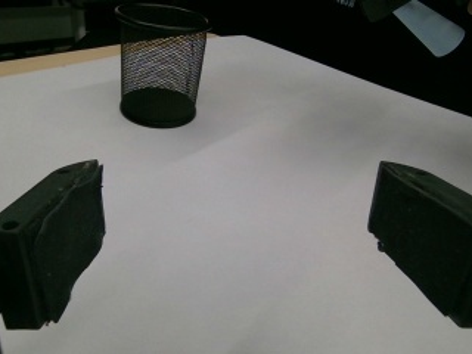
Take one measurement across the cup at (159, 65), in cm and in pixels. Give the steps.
True size ≈ 7.6 cm
Edge pixels: (121, 65), (201, 65)
Size in the image = 201 - 121 = 80 px
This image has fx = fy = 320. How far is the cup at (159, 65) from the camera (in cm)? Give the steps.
Distance from the camera = focal length × true size / size in the image = 320 × 7.6 / 80 = 30.4 cm
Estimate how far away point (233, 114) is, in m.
0.377
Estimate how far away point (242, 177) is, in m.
0.284
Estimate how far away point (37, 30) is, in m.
1.525
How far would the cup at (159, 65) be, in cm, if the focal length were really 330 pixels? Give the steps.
Distance from the camera = focal length × true size / size in the image = 330 × 7.6 / 80 = 31.4 cm
